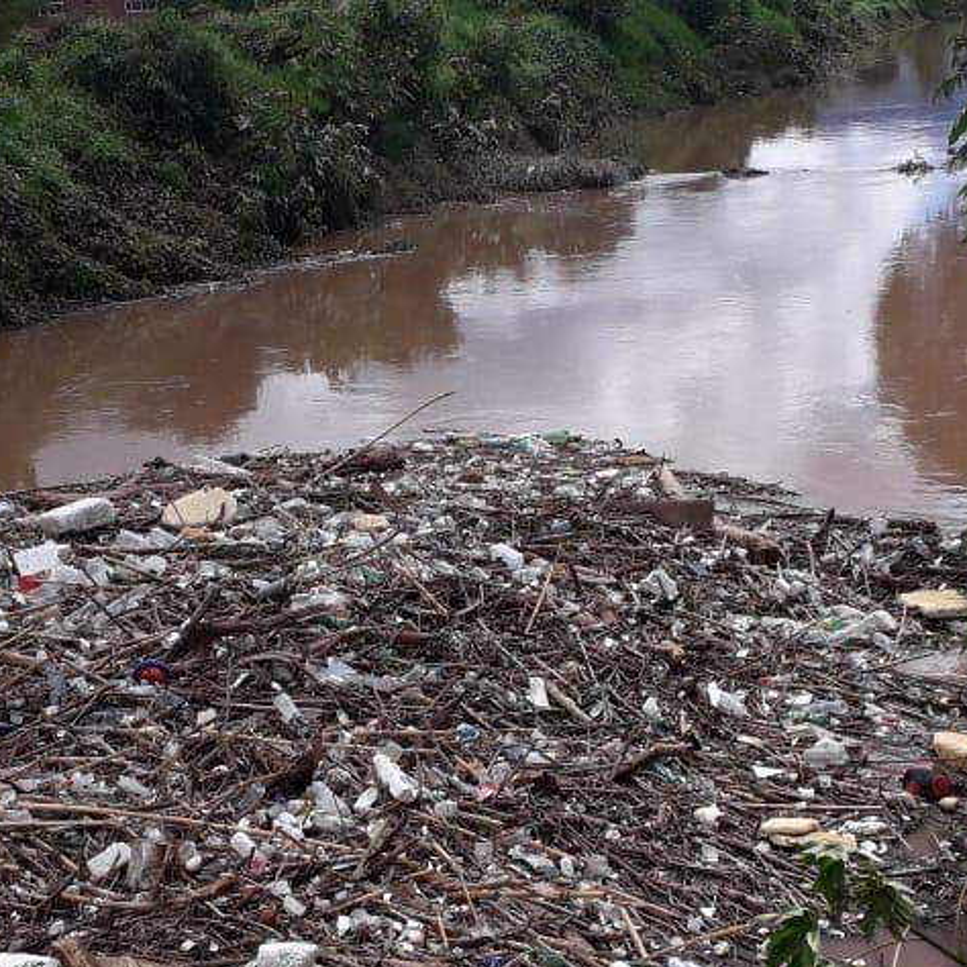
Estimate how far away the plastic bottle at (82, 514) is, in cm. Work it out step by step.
Endpoints: (37, 528), (115, 506)
True span ≈ 29.2 cm
Span in pixels = √((115 - 37)² + (528 - 506)²) = 81 px
Focal length ≈ 1550 px
Depth = focal length · true span / span in pixels = 1550 · 29.2 / 81 = 558.8 cm
